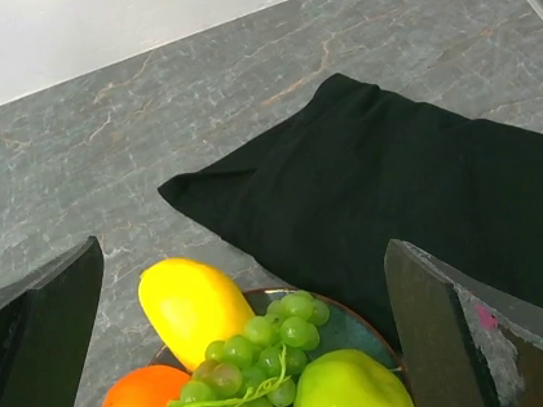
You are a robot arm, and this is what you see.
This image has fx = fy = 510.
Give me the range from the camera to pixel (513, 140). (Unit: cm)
Approx. 39.9cm
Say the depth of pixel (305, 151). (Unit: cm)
Approx. 45.3cm
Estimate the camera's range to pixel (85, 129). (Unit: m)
Approx. 0.609m
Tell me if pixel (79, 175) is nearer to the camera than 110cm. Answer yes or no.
Yes
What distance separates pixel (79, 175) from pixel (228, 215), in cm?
Approx. 21.9cm
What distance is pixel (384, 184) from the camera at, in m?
Approx. 0.407m
